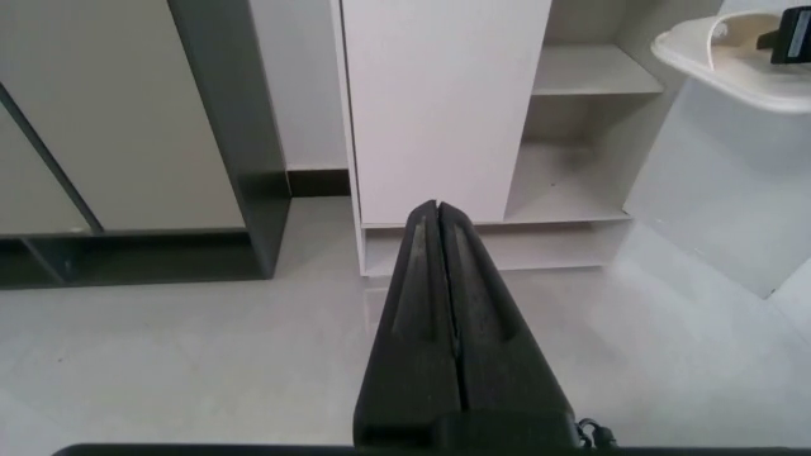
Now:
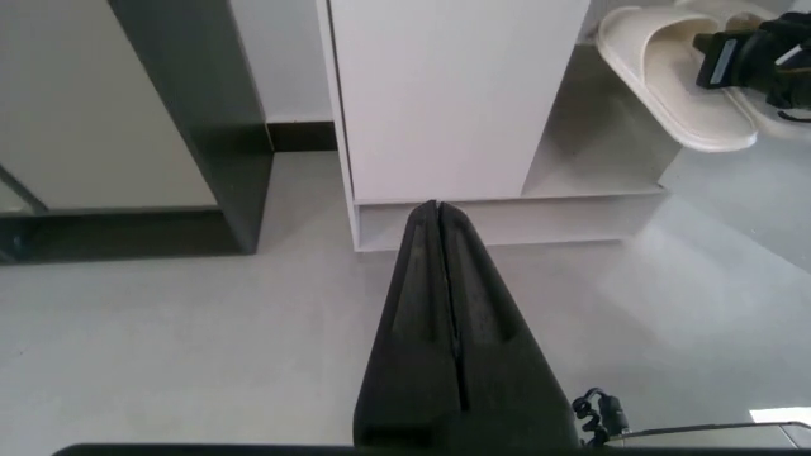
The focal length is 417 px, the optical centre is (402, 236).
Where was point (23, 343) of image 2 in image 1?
[62, 353]
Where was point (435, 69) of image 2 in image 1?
[426, 108]
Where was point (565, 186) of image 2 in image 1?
[543, 213]
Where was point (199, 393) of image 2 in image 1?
[217, 396]
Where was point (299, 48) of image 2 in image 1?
[318, 107]
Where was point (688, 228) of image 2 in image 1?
[661, 257]
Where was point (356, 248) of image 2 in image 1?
[362, 273]
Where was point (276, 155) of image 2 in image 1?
[293, 199]
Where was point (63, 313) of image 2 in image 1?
[100, 328]
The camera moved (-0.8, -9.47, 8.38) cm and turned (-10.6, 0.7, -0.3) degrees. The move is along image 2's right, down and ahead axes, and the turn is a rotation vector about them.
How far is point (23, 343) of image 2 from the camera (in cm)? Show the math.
Match in image 1: (62, 353)
Lens distortion: small
With the camera's turn undone = (62, 353) rotated by (10.6, -0.7, 0.3) degrees = (65, 272)
Parallax in y = 272 − 343 = -71 px
Pixels from centre = 272 − 236 = 36 px
Depth = (focal length × move down − pixels from centre × move ahead) ÷ parallax = (417 × (-9.47) − 36 × 8.38) ÷ (-71) = (-3948.99 − 301.68) ÷ (-71) = -4250.67 ÷ (-71) = 59.9 cm
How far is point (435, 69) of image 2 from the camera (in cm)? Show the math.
Match in image 1: (426, 108)
Lens distortion: small
With the camera's turn undone = (426, 108) rotated by (10.6, -0.7, 0.3) degrees = (424, 18)
Parallax in y = 18 − 69 = -51 px
Pixels from centre = 18 − 236 = -218 px
Depth = (focal length × move down − pixels from centre × move ahead) ÷ parallax = (417 × (-9.47) − (-218) × 8.38) ÷ (-51) = (-3948.99 − (-1826.84)) ÷ (-51) = -2122.15 ÷ (-51) = 41.6 cm
